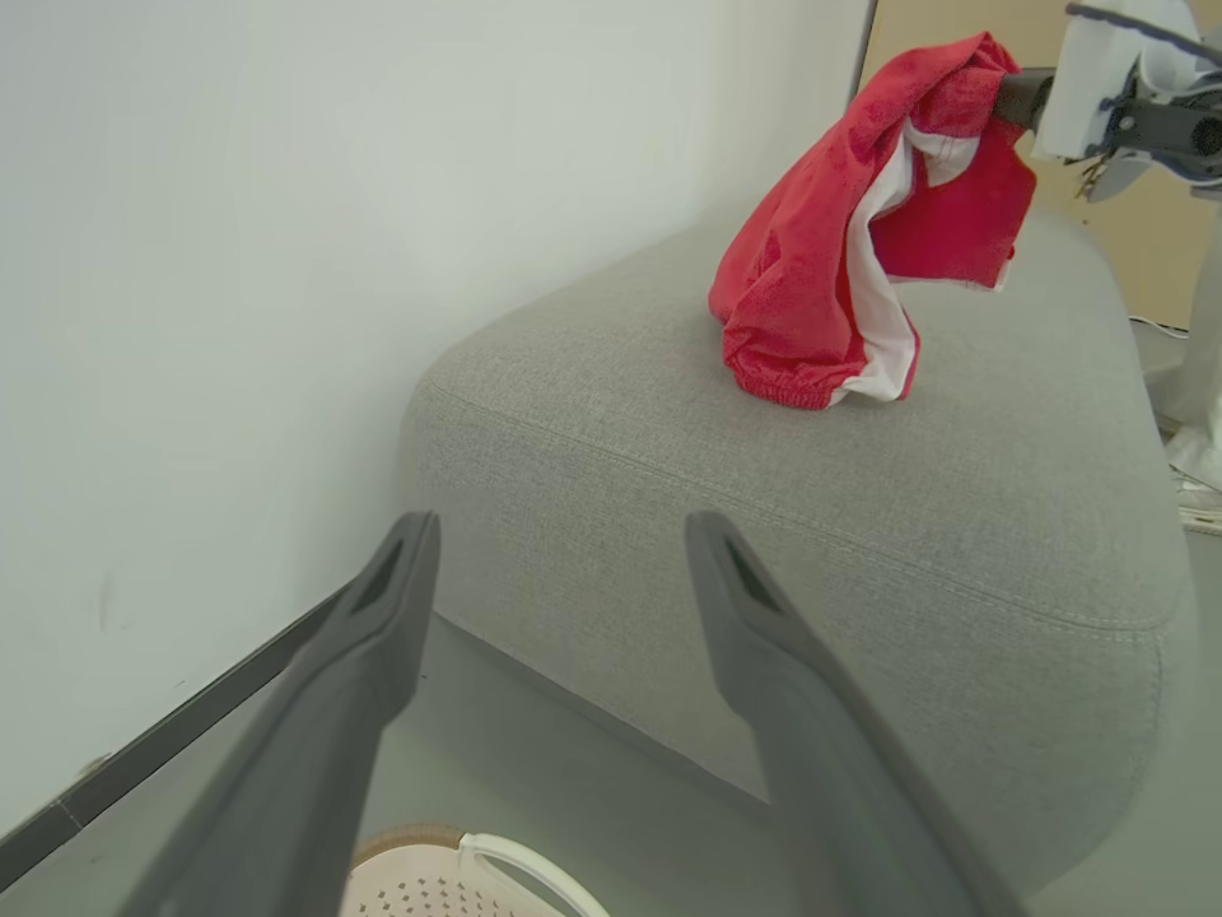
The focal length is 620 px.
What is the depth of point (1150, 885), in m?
0.454
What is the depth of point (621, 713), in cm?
45.1
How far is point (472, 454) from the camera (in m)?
0.446
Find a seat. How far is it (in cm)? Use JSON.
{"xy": [780, 508], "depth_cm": 35.1}
